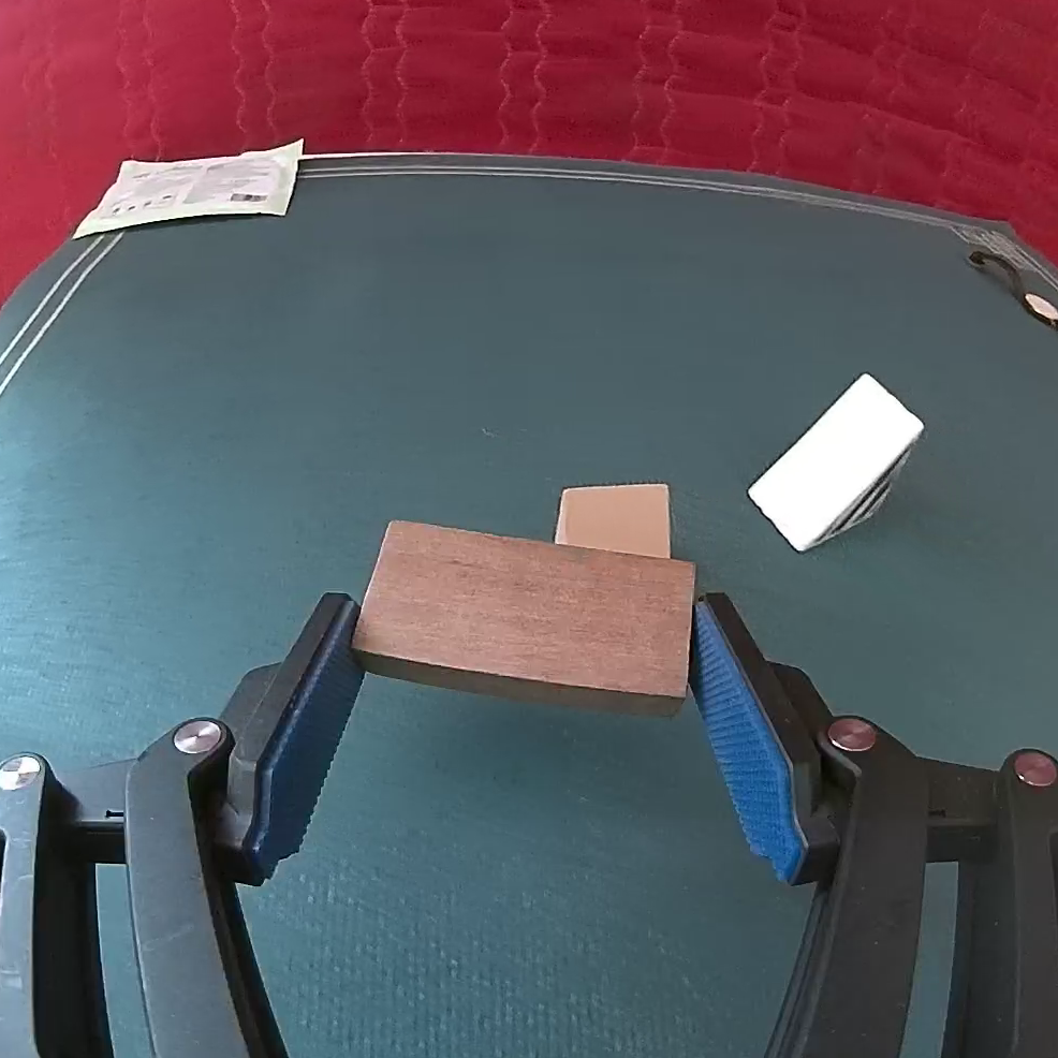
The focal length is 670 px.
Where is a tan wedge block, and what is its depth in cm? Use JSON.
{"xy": [616, 518], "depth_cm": 17.6}
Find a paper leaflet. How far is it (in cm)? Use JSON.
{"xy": [195, 194], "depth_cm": 35.8}
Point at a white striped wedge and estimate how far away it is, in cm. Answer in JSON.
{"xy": [839, 463], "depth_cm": 20.1}
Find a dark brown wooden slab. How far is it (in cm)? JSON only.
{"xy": [528, 618], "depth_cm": 11.4}
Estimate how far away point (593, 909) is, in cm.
11.9
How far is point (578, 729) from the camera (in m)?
0.153
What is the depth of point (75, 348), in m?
0.250
